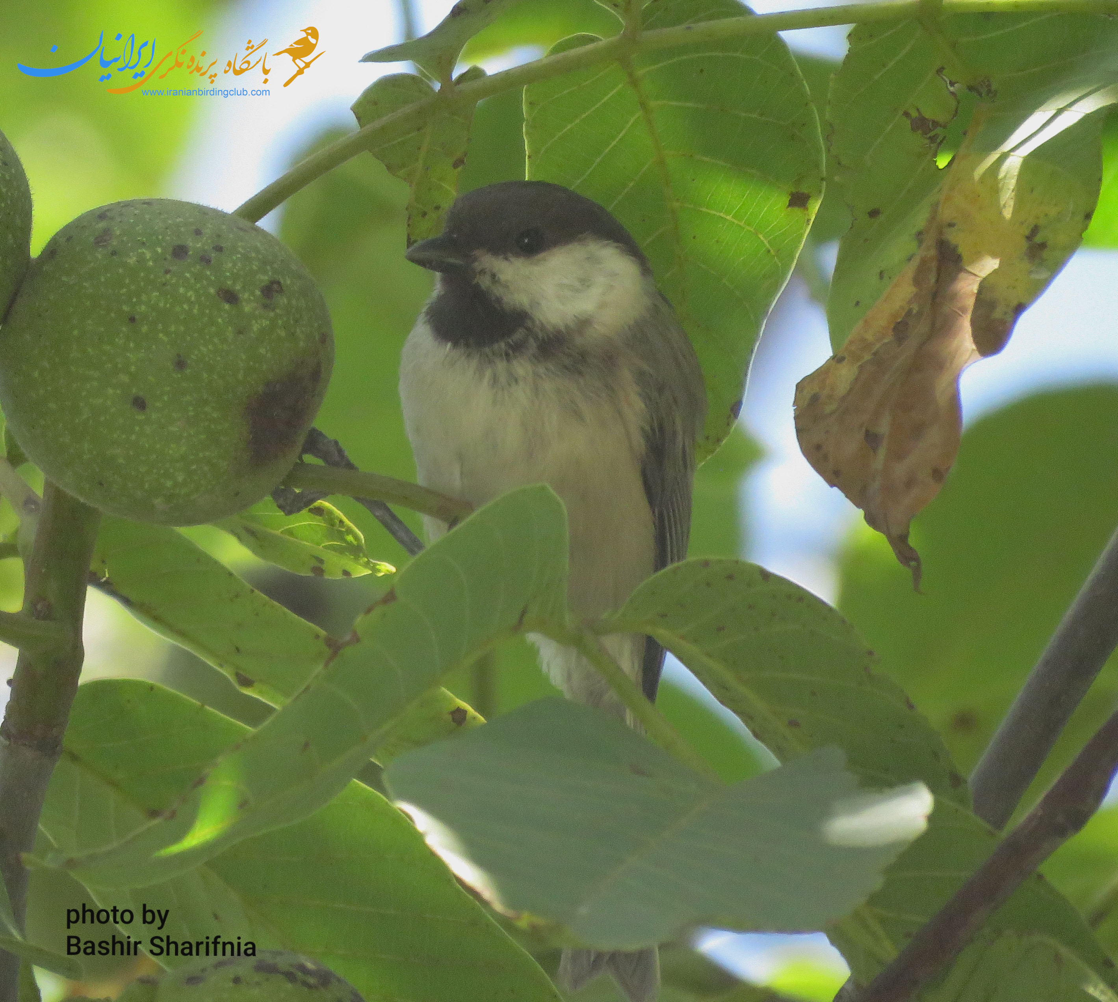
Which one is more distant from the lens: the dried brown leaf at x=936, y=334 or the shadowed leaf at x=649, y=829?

dried brown leaf

